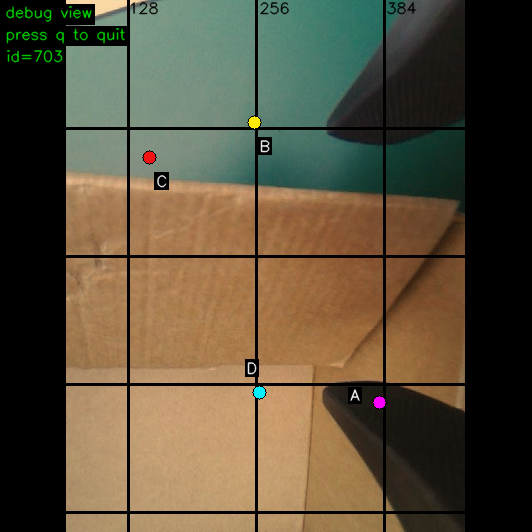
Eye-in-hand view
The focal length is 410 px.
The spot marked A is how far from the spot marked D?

about 138 mm

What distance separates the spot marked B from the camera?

about 206 mm

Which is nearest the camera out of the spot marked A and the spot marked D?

the spot marked A

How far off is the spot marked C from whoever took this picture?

about 206 mm

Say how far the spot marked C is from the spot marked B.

about 55 mm

